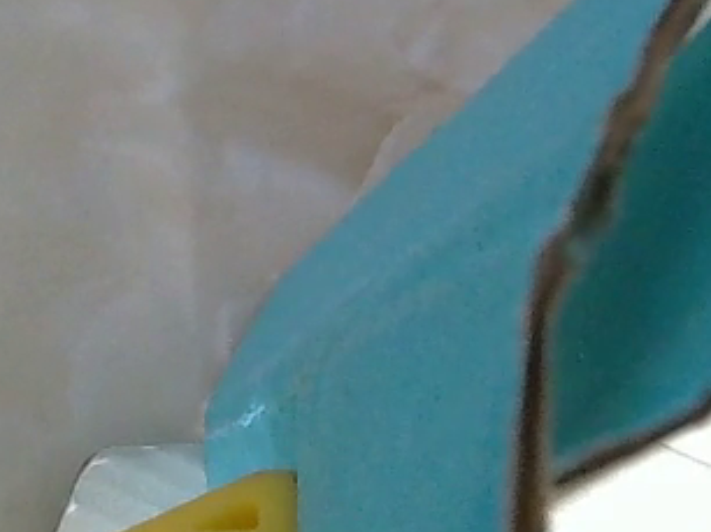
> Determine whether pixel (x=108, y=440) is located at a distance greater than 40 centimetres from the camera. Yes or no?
No
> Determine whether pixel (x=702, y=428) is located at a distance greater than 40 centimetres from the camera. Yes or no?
No
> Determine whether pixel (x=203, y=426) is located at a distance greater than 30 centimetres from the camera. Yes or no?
No
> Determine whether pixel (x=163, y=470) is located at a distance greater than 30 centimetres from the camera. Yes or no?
No
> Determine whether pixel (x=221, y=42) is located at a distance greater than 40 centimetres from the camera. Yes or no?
No
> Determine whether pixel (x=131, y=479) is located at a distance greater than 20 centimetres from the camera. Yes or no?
No
